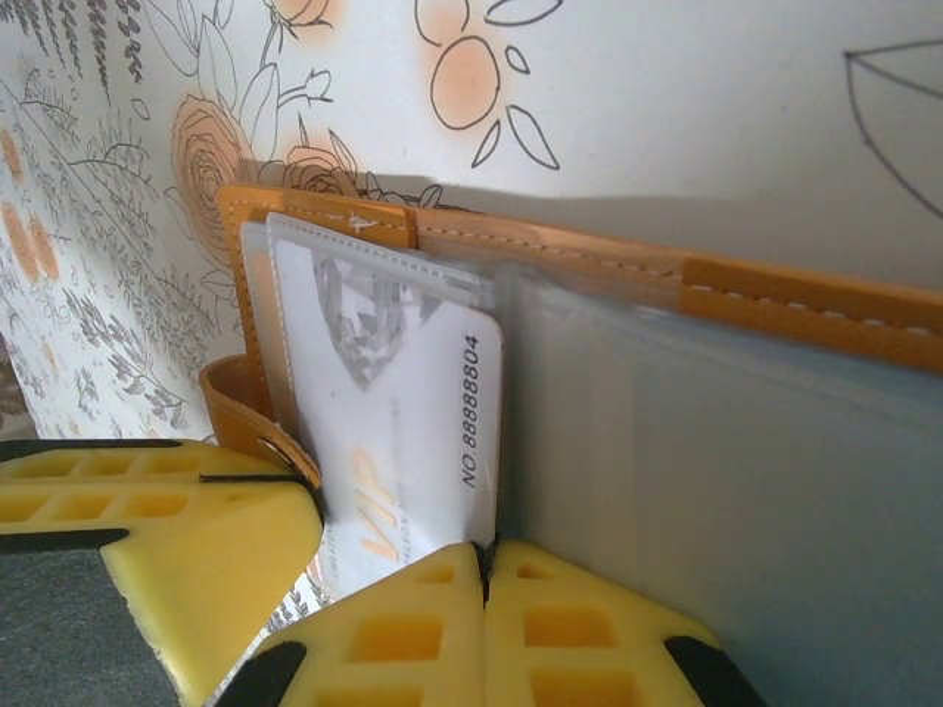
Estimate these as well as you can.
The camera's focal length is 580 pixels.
[INFO] the white VIP card at column 391, row 386 left or right of hand: Left.
[INFO] gripper-frame in-plane TCP move to the orange card holder at column 796, row 293: 3.0 cm right, 5.3 cm up.
[INFO] the white VIP card at column 391, row 386 ahead of fingertips along the gripper's axis: 1.4 cm.
